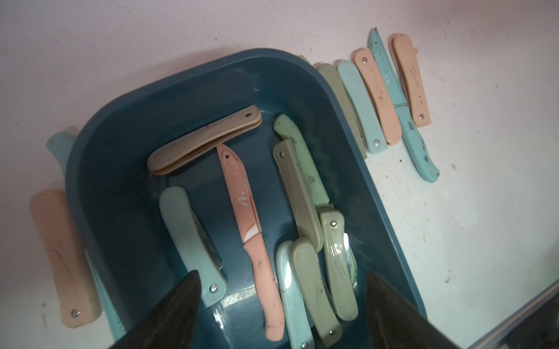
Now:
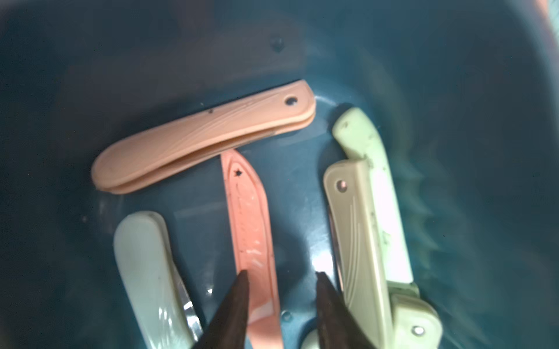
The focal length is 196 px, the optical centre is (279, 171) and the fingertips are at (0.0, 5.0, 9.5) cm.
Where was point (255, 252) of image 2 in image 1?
[243, 198]
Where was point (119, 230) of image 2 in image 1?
[162, 195]
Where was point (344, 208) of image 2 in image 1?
[285, 165]
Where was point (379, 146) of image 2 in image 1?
[297, 131]
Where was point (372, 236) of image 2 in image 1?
[299, 175]
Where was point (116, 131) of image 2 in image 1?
[156, 143]
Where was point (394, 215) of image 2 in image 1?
[312, 165]
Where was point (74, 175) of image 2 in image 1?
[135, 168]
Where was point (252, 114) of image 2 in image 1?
[229, 123]
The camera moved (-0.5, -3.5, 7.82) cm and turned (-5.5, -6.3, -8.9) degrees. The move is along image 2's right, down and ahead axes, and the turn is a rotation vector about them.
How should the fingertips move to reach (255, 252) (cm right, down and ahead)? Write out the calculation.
In image 1: (243, 198)
Lens distortion: small
Corrected for the turn = (243, 198) rotated by (5.5, 6.3, 8.9) degrees = (263, 175)
Disparity in y = 175 - 252 = -77 px
Pixels from centre = 175 - 171 = 4 px
Depth = (focal length * move down - pixels from centre * move ahead) / disparity = (196 * (-3.5) - 4 * 7.82) / (-77) = (-686 - 31.28) / (-77) = -717.28 / (-77) = 9.3 cm
Right of the camera: about -1.1 cm
Down from the camera: about 3.6 cm
From the fingertips = (right, down, depth) - fingertips = (-1.1, 3.6, 9.3) - (0.0, 5.0, 9.5) = (-1.1, -1.4, -0.2) cm
If I closed now, would that point be between the fingertips? maybe
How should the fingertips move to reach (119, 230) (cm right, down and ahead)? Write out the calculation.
In image 1: (162, 195)
Lens distortion: small
Corrected for the turn = (162, 195) rotated by (5.5, 6.3, 8.9) degrees = (189, 160)
Disparity in x = 189 - 119 = 70 px
Pixels from centre = 189 - 279 = -90 px
Depth = (focal length * move right - pixels from centre * move ahead) / disparity = (196 * (-0.5) - (-90) * 7.82) / 70 = (-98 - (-703.8)) / 70 = 605.8 / 70 = 8.7 cm
Right of the camera: about -7.1 cm
Down from the camera: about 2.4 cm
From the fingertips = (right, down, depth) - fingertips = (-7.1, 2.4, 8.7) - (0.0, 5.0, 9.5) = (-7.1, -2.6, -0.8) cm
If I closed now, would that point be between the fingertips? no
